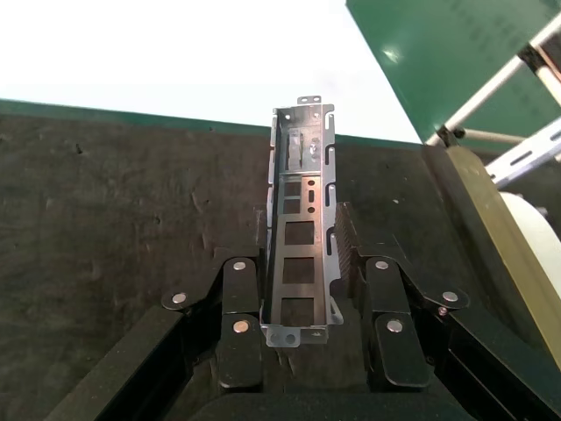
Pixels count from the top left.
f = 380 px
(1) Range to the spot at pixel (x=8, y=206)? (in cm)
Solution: It's roughly 16.9 cm from the lens.
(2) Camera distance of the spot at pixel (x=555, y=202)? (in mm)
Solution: It's 1176 mm away.
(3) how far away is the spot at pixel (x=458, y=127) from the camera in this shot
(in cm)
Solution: Looks like 102.9 cm.
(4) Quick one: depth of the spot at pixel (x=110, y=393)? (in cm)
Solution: Estimated at 7.6 cm.
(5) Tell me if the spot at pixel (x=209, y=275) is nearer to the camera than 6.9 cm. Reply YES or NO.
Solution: NO
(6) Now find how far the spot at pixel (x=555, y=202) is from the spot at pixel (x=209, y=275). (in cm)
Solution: Roughly 137.5 cm in a straight line.
